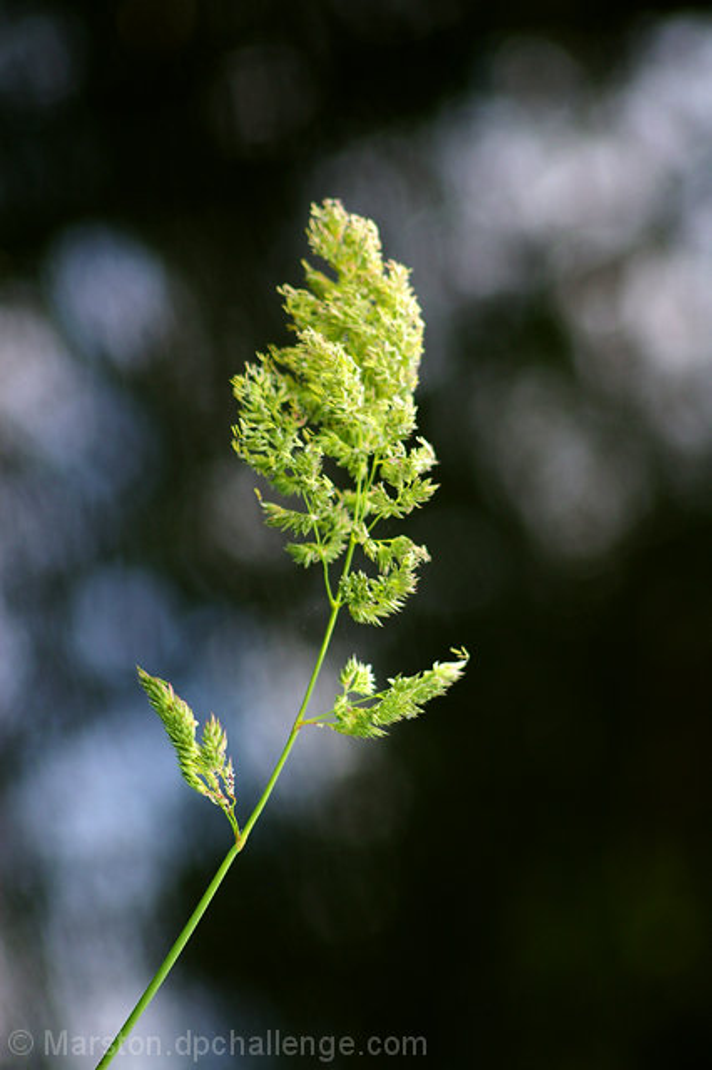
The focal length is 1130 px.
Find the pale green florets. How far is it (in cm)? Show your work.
Position in the image: (353, 437)
Endpoints: (328, 201), (378, 733)
Apparent size = √((378 − 328)² + (733 − 201)²) = 534 px
Real size ≈ 8.5 cm
Distance = focal length × real size / apparent size = 1130 × 8.5 / 534 = 18.0 cm
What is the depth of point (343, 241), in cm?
19.1
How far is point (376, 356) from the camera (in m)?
0.179
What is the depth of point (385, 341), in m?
0.181
